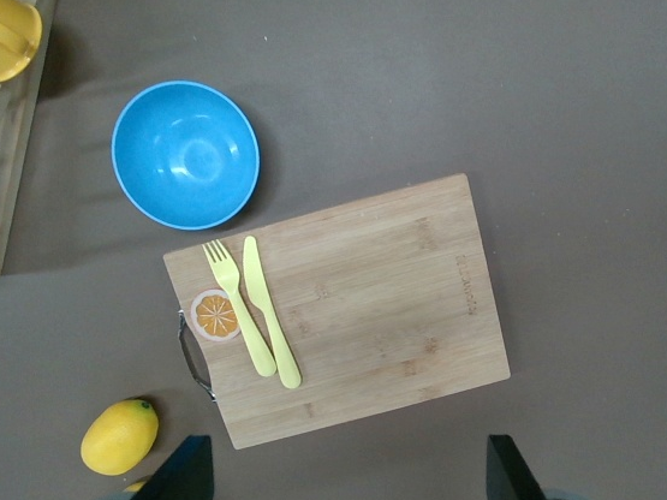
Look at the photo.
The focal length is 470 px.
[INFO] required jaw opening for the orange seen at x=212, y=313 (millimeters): 46
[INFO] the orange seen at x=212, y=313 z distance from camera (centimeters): 50
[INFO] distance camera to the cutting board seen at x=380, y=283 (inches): 20
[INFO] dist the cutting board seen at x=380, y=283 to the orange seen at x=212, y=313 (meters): 0.18
